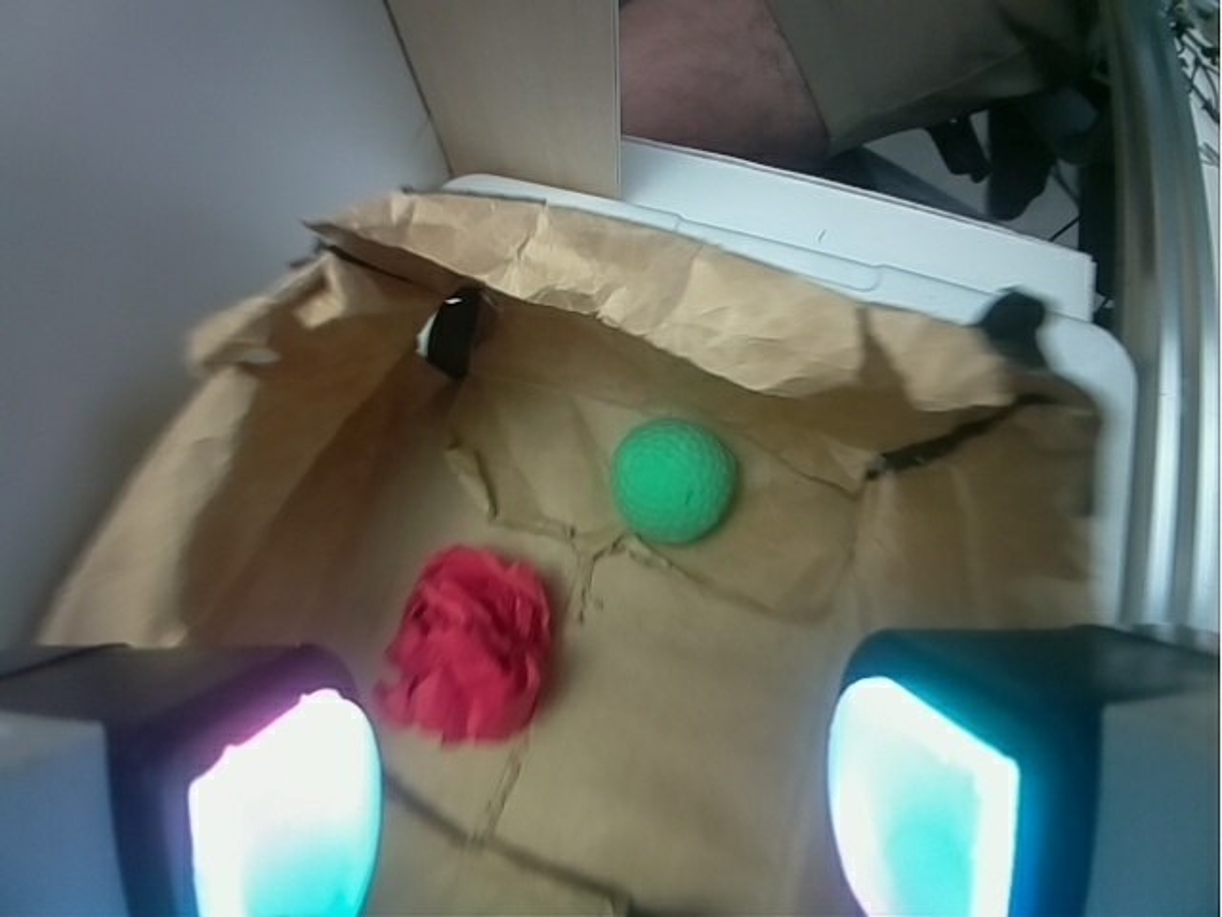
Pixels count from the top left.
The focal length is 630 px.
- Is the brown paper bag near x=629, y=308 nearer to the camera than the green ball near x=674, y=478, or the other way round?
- The brown paper bag, by the look of it.
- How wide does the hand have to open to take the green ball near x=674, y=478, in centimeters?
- Approximately 3.8 cm.
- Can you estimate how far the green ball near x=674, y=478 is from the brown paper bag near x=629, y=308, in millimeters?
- It comes to 78 mm.
